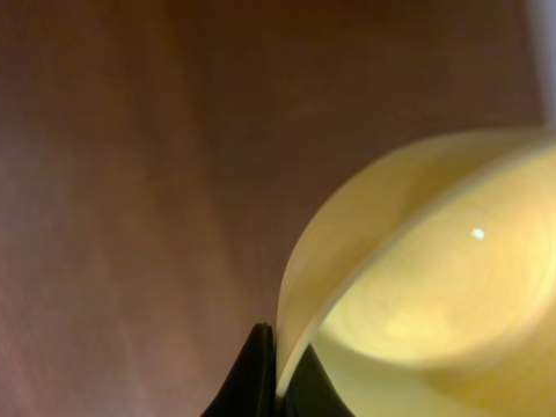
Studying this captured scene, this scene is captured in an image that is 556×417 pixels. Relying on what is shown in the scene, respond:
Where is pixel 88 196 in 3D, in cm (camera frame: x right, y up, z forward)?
(-14.8, 1.0, 29.5)

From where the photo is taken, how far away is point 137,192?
306mm

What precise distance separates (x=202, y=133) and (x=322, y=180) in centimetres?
11.8

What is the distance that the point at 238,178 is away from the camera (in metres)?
0.332

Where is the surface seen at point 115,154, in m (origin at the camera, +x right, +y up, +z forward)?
(-0.130, 0.043, 0.301)

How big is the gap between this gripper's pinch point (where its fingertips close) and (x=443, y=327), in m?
0.075

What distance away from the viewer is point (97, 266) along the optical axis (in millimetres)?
297

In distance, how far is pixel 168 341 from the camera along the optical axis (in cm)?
31.5

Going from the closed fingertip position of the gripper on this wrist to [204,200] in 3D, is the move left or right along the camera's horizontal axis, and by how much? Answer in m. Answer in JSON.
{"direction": "left", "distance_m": 0.063}

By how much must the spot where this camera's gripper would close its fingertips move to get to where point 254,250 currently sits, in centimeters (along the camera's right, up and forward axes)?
(-2.1, -0.4, 24.2)

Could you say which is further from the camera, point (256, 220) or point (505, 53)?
point (505, 53)

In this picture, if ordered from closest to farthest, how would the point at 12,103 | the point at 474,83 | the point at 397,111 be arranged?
the point at 12,103 → the point at 397,111 → the point at 474,83

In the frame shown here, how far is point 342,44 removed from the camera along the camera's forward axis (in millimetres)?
362

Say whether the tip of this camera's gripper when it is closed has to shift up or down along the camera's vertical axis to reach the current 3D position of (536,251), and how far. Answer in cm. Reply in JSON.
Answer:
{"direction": "up", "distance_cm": 1.9}

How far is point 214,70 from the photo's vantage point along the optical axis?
324 millimetres

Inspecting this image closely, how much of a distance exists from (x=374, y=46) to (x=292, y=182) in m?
0.162

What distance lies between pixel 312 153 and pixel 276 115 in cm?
4.8

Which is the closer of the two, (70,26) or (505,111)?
(70,26)

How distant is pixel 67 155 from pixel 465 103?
0.396m

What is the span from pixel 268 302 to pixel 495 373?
8.85 inches

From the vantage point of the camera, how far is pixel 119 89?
301 mm

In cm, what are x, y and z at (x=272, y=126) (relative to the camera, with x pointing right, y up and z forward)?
(-0.5, 7.4, 34.1)

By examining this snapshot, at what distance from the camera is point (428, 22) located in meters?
0.394

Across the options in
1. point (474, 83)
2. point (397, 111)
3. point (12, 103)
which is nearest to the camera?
point (12, 103)

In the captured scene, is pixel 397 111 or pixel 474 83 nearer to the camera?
pixel 397 111

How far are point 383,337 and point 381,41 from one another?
12.93 inches

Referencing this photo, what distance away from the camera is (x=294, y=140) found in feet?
1.141
